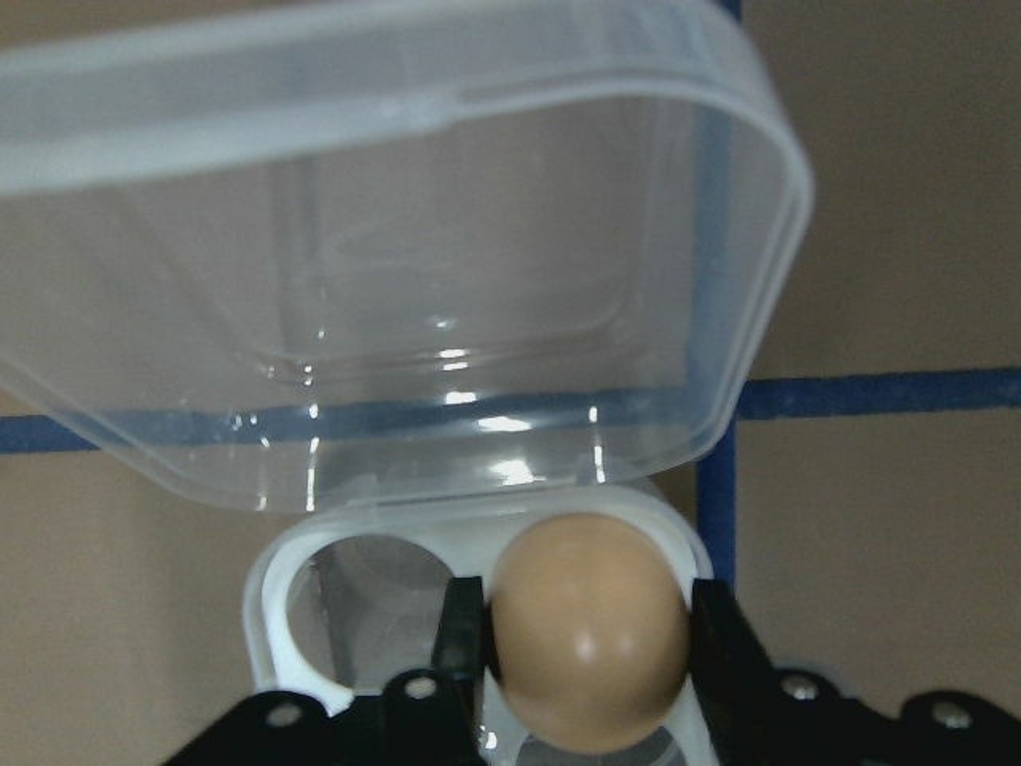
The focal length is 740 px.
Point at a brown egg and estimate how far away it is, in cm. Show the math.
Location: (591, 631)
Opposite edges: (493, 634), (688, 634)
Apparent size = 688 - 493 = 195 px
True size ~ 3.7 cm
Distance from the camera = focal length * true size / apparent size = 740 * 3.7 / 195 = 14.0 cm
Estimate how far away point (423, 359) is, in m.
0.18
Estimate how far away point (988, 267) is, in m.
0.17
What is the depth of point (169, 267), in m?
0.18
